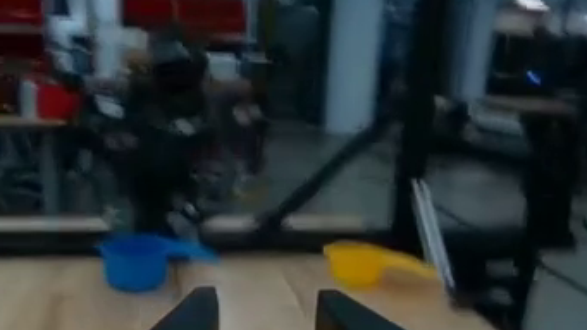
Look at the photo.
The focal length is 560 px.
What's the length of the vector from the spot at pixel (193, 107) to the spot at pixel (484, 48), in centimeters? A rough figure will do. roughly 476 cm
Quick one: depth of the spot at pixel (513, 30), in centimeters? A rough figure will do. Maybe 496 cm.
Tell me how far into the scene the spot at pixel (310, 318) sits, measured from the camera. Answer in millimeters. 595 mm, roughly.
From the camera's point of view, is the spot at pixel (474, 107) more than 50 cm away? Yes
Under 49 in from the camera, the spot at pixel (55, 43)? No
